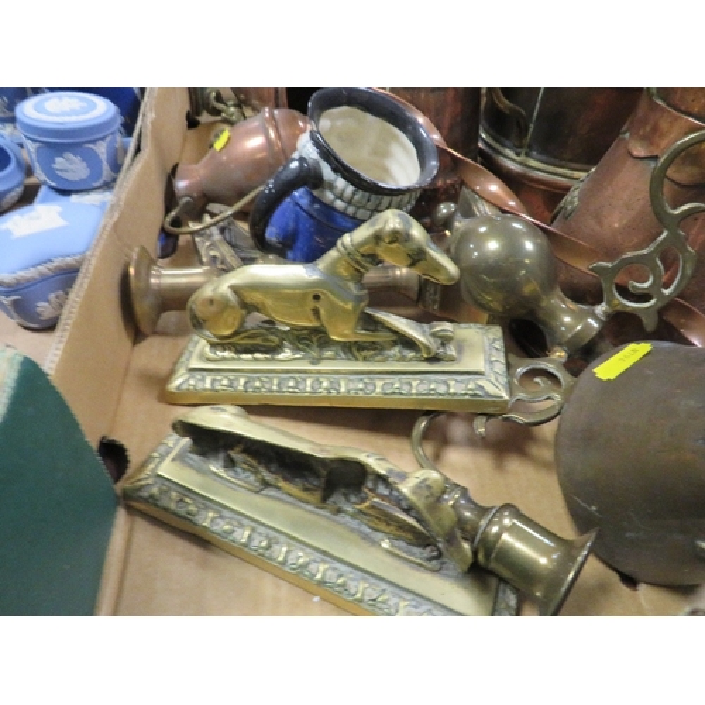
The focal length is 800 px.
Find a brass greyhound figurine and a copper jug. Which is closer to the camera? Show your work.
Brass greyhound figurine: at (329, 288), depth ≈ 45.6 cm
Copper jug: at (241, 158), depth ≈ 59.6 cm
Compare the depths: 45.6 < 59.6
Closer to the camera: brass greyhound figurine
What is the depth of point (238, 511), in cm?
43.7
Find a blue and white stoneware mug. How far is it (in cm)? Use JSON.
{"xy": [343, 172], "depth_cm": 47.6}
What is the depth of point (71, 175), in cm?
57.0
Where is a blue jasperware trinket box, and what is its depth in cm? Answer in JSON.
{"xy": [72, 138], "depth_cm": 55.2}
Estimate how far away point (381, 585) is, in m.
0.416
